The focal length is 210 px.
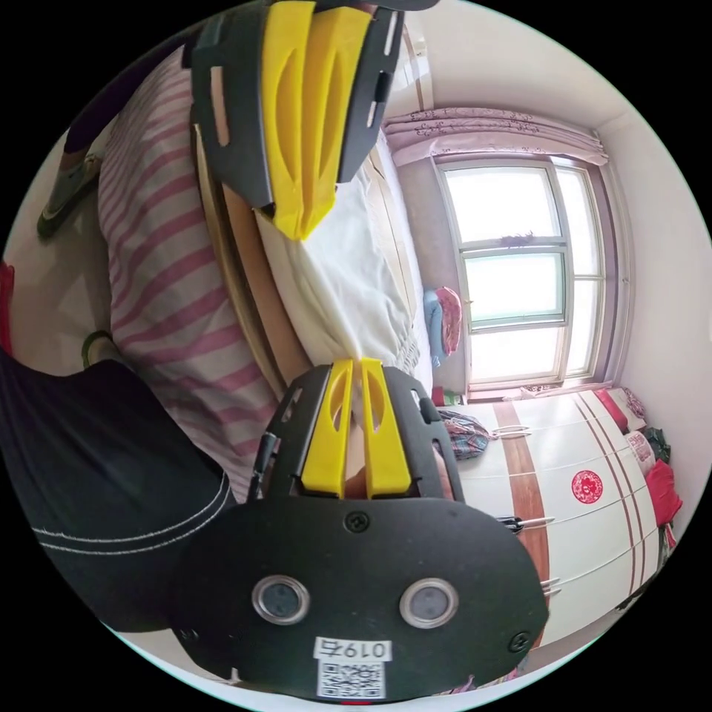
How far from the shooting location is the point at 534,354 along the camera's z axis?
3065 mm

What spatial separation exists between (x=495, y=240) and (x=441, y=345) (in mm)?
1942

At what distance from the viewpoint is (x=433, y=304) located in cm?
231.6

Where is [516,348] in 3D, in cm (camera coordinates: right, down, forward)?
(296.3, -27.2, 313.5)

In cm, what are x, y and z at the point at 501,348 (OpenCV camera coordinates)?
(268.4, -27.2, 324.7)

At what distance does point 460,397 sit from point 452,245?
250.7cm

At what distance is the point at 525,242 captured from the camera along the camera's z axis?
88.31 inches

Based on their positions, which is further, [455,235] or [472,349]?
[472,349]

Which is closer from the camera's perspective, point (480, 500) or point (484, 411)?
point (480, 500)

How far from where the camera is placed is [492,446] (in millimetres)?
2285

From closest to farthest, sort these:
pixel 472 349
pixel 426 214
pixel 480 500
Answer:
pixel 480 500
pixel 426 214
pixel 472 349

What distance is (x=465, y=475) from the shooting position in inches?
81.79

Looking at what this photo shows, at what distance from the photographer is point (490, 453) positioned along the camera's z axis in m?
2.211

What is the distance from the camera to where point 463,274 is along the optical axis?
2.706 m

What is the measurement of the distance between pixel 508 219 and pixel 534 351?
235.8 centimetres

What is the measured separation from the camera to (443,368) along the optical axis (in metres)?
3.432

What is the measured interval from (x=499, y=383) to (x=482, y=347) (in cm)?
87.4

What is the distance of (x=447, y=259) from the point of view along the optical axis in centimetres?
264.6

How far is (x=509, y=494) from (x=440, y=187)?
3919 millimetres

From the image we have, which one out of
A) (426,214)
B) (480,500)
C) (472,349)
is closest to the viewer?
(480,500)

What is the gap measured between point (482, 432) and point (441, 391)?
1.177 metres

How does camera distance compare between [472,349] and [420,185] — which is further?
[472,349]

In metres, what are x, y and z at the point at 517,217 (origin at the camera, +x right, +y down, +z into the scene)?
(2.488, -2.215, 2.123)
